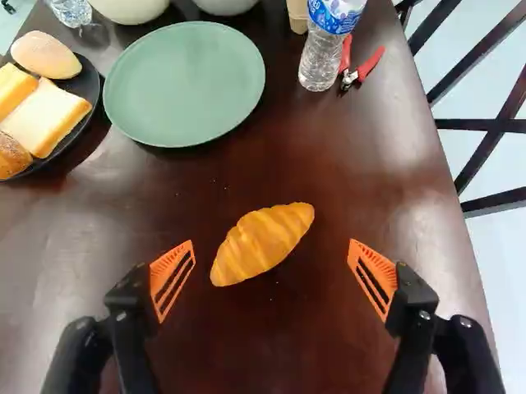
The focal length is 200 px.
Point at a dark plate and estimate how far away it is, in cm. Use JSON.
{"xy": [85, 85], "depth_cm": 31.2}
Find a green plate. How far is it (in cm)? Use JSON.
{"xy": [186, 82], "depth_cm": 31.3}
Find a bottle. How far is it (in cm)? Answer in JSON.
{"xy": [333, 18], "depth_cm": 21.3}
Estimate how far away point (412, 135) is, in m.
0.289
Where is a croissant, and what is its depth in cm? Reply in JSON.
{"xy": [267, 233], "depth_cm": 20.8}
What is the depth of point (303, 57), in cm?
27.9
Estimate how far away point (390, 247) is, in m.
0.245
